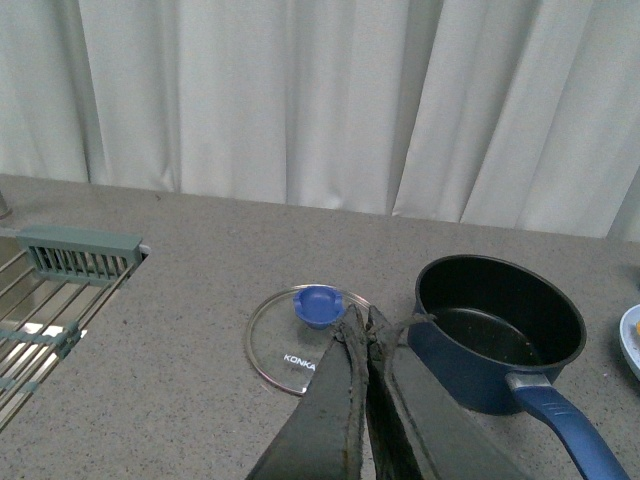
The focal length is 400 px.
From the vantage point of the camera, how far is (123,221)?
669 mm

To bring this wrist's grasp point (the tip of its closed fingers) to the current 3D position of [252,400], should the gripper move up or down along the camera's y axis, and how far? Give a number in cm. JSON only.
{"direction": "down", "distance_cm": 13.5}

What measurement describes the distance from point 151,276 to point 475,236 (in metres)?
0.53

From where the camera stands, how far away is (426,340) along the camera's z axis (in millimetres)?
405

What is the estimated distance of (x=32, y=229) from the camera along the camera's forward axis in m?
0.62

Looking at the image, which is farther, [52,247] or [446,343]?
[52,247]

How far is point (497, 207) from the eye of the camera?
700 mm

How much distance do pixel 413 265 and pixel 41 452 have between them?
1.608 feet

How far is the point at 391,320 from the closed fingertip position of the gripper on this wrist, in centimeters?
41.8

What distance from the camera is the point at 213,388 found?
0.41 meters

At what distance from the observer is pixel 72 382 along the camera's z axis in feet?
1.33

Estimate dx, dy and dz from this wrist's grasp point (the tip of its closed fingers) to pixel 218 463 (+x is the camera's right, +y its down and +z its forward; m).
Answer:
(-0.097, 0.168, 0.239)

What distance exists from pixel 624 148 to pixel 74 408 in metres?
0.82

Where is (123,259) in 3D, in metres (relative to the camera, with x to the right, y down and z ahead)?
(-0.301, 0.020, 0.610)

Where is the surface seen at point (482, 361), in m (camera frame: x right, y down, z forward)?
(0.144, 0.101, 0.350)

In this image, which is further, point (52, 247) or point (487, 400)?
point (52, 247)

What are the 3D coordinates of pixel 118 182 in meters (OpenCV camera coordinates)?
(-0.387, -0.124, 0.764)

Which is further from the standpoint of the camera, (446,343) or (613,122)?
(613,122)

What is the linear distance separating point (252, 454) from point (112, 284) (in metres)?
0.39

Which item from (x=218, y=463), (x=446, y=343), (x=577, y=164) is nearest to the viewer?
(x=218, y=463)

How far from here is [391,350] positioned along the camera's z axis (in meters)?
0.08

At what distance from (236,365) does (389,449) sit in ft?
1.25

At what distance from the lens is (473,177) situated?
0.69m

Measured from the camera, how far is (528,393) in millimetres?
332

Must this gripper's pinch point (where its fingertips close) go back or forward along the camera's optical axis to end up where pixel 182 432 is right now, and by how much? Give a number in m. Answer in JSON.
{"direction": "forward", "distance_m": 0.261}

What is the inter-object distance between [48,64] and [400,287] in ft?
2.19

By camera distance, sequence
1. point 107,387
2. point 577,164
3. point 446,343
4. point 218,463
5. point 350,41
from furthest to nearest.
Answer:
point 577,164
point 350,41
point 107,387
point 446,343
point 218,463
